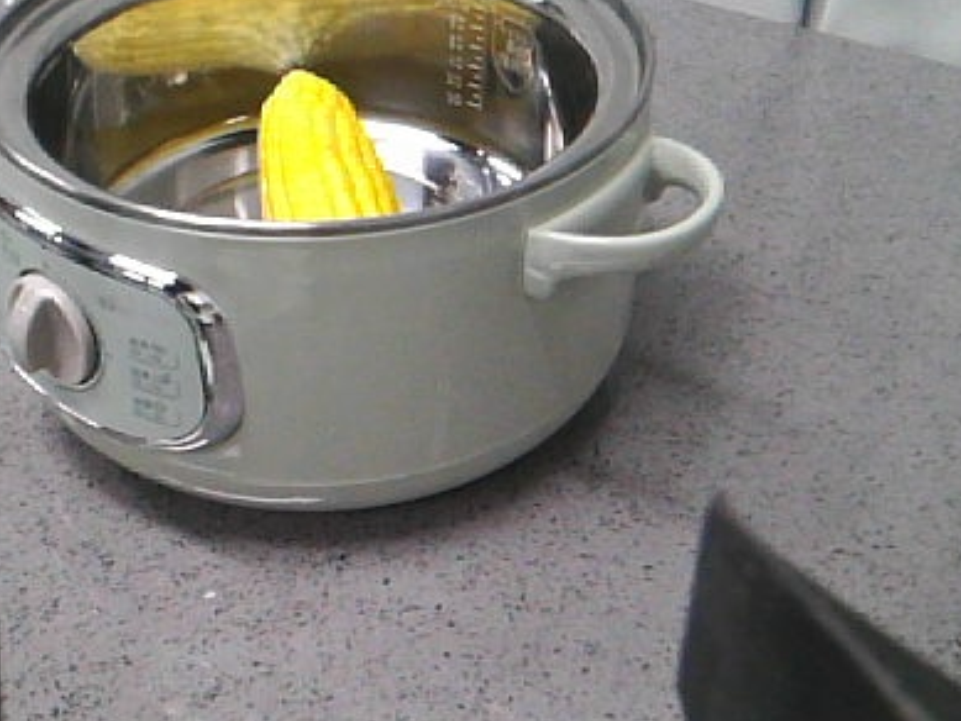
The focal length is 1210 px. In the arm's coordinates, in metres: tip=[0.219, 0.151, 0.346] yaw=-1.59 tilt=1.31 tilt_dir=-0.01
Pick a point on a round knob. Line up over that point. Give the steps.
Round knob: pixel (50, 334)
Where the gripper would land: below the picture
Offset right in the picture ~ -0.095 m
Offset up in the picture ~ 0.237 m
Picture right, in the arm's axes = (cos(yaw), sin(yaw)) = (cos(-1.59), sin(-1.59)) = (-0.019, -1.000)
Picture up, in the arm's axes = (-sin(yaw), cos(yaw)) = (1.000, -0.019)
Move = offset right * picture right + offset up * picture up = -0.095 * (-0.019, -1.000) + 0.237 * (1.000, -0.019) = (0.239, 0.090) m
New position = tip + move = (0.219, 0.151) + (0.239, 0.090) = (0.458, 0.241) m
Length of the move = sqrt(0.239**2 + 0.090**2) = 0.255 m
Lined up before moving (within 0.02 m)? 0.255 >= 0.02, so no
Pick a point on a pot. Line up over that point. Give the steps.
Pot: pixel (248, 359)
Where the gripper would land: below the picture
Offset right in the picture ~ -0.029 m
Offset up in the picture ~ 0.213 m
Picture right, in the arm's axes = (cos(yaw), sin(yaw)) = (cos(-1.59), sin(-1.59)) = (-0.019, -1.000)
Picture up, in the arm's axes = (-sin(yaw), cos(yaw)) = (1.000, -0.019)
Move = offset right * picture right + offset up * picture up = -0.029 * (-0.019, -1.000) + 0.213 * (1.000, -0.019) = (0.214, 0.025) m
New position = tip + move = (0.219, 0.151) + (0.214, 0.025) = (0.433, 0.176) m
Length of the move = sqrt(0.214**2 + 0.025**2) = 0.215 m
Lined up before moving (within 0.02 m)? 0.215 >= 0.02, so no
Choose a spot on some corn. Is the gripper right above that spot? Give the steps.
Corn: pixel (324, 174)
Where the gripper would land: below the picture
Offset right in the picture ~ -0.005 m
Offset up in the picture ~ 0.309 m
Picture right, in the arm's axes = (cos(yaw), sin(yaw)) = (cos(-1.59), sin(-1.59)) = (-0.019, -1.000)
Picture up, in the arm's axes = (-sin(yaw), cos(yaw)) = (1.000, -0.019)
Move = offset right * picture right + offset up * picture up = -0.005 * (-0.019, -1.000) + 0.309 * (1.000, -0.019) = (0.309, -0.001) m
New position = tip + move = (0.219, 0.151) + (0.309, -0.001) = (0.528, 0.150) m
Length of the move = sqrt(0.309**2 + (-0.001)**2) = 0.309 m
Lined up (within 0.02 m)? 0.309 >= 0.02, so no
